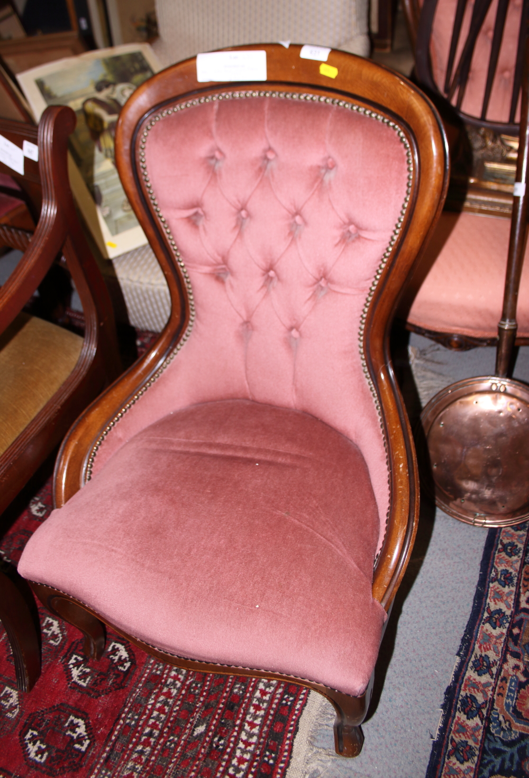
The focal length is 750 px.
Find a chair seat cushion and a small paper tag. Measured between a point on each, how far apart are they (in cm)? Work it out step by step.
Chair seat cushion: at (227, 543), depth: about 112.0 cm
Small paper tag: at (231, 66), depth: about 115.0 cm
Gap across the image: about 72.3 cm
Depth gap = 115.0 - 112.0 = 3.0 cm
Total distance = sqrt(gap across the image^2 + depth gap^2) = sqrt(72.3^2 + 3.0^2) = 72.4 cm
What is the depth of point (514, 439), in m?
1.447
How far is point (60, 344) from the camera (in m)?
1.483
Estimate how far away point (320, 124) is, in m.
1.117
